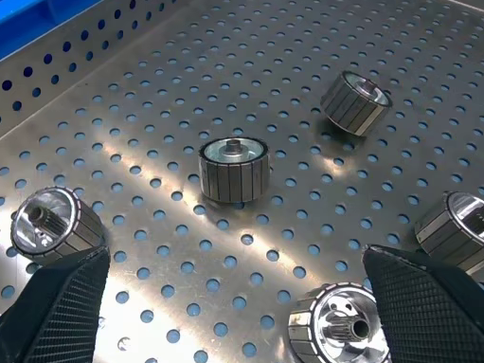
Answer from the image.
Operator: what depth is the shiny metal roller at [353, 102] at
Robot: Depth: 22.8cm.
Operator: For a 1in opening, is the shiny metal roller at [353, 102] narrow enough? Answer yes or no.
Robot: No
